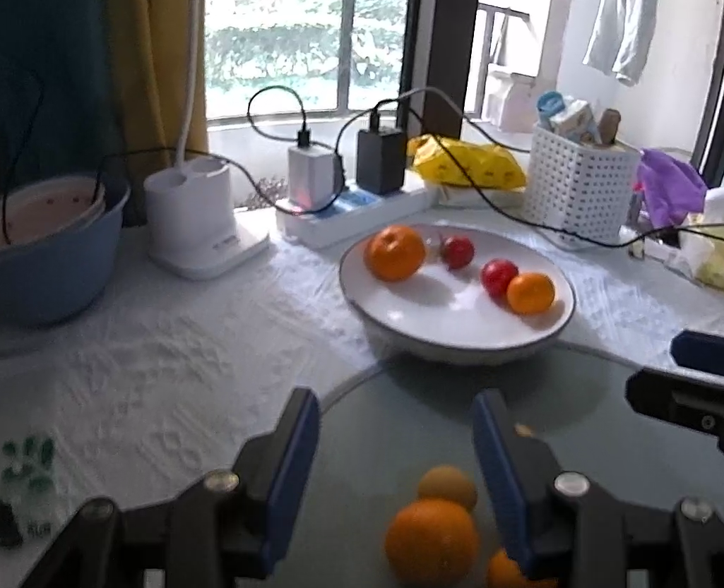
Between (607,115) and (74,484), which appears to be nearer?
(74,484)

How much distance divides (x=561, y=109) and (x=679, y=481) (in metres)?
0.36

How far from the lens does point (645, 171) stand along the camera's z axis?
1.523ft

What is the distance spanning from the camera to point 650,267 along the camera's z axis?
0.40 meters

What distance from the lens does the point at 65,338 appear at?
270mm

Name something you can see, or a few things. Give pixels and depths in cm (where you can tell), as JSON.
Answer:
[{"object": "paler yellowish fruit", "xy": [448, 488], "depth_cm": 17.8}, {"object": "smaller orange", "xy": [512, 578]}, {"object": "large round orange", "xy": [432, 541], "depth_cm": 14.6}]

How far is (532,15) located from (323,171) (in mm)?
2155

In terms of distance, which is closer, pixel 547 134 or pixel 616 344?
pixel 616 344

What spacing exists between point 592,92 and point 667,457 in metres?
2.20

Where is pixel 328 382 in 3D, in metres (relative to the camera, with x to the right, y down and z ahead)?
(-0.021, 0.055, 0.264)

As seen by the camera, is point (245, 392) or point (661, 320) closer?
point (245, 392)

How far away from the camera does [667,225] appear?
1.398 feet

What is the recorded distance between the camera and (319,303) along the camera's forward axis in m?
0.33

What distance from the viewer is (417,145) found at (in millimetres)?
508

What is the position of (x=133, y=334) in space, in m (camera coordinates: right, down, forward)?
(-0.167, 0.029, 0.284)

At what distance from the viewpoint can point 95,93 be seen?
0.32m

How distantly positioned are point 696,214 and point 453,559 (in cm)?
50.0

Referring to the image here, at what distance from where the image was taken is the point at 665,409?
128 mm
